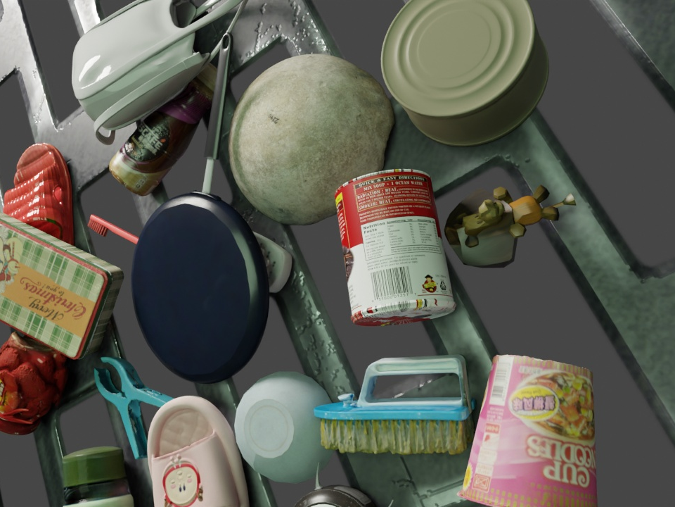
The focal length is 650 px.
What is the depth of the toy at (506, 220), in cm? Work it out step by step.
Edges: (460, 260), (543, 185)
Real span ~ 9.2 cm
Apparent span = sqrt((543 - 460)**2 + (260 - 185)**2) = 112 px
Depth = focal length * real span / apparent span = 650 * 9.2 / 112 = 53.4 cm
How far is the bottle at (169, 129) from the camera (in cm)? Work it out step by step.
Edges: (216, 68), (122, 185)
Real span ~ 17.1 cm
Apparent span = sqrt((216 - 122)**2 + (185 - 68)**2) = 150 px
Depth = focal length * real span / apparent span = 650 * 17.1 / 150 = 74.1 cm
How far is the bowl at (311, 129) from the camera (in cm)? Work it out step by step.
Edges: (308, 54), (308, 225)
Real span ~ 16.9 cm
Apparent span = 225 - 54 = 171 px
Depth = focal length * real span / apparent span = 650 * 16.9 / 171 = 64.2 cm
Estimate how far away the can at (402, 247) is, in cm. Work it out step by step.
Edges: (381, 170), (403, 323)
Real span ~ 13.4 cm
Apparent span = sqrt((403 - 381)**2 + (323 - 170)**2) = 155 px
Depth = focal length * real span / apparent span = 650 * 13.4 / 155 = 56.2 cm
